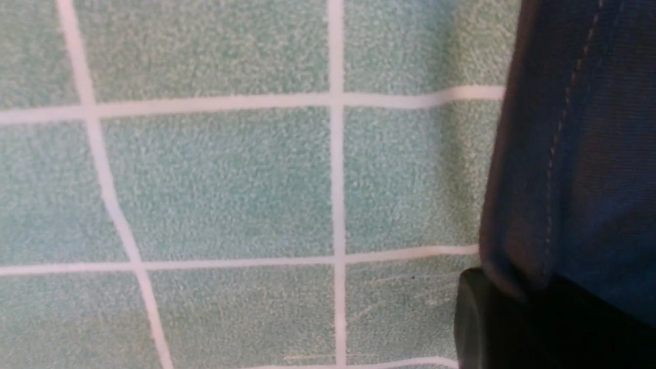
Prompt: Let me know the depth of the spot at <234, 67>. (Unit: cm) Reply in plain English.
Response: It's 8.6 centimeters away.

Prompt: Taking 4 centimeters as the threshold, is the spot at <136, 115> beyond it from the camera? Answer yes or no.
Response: yes

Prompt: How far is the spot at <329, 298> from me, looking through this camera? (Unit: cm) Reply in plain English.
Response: It's 11.8 centimeters away.

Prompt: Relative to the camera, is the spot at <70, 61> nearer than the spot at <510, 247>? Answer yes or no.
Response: yes

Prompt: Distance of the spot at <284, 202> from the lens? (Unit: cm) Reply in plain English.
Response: It's roughly 10.3 centimeters from the lens.

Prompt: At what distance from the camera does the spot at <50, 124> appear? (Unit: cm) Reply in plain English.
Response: Roughly 9.1 centimeters.

